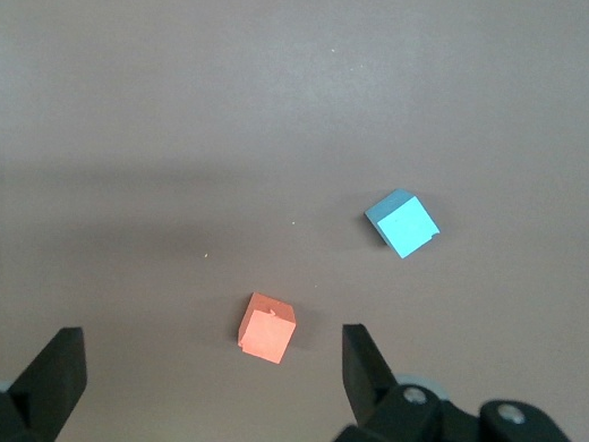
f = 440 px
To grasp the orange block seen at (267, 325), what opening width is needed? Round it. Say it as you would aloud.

six centimetres

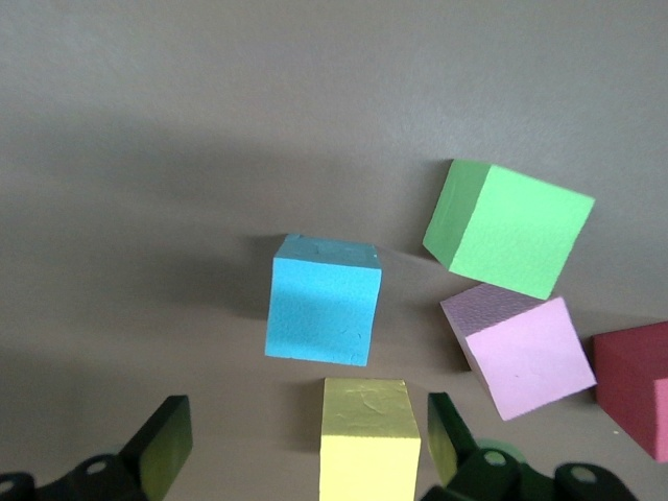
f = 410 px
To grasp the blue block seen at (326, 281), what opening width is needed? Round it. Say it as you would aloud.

five centimetres

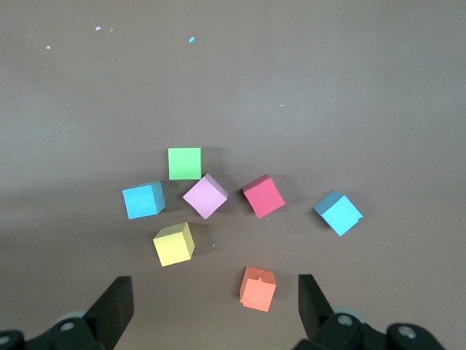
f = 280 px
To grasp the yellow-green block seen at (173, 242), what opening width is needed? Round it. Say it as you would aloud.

seven centimetres

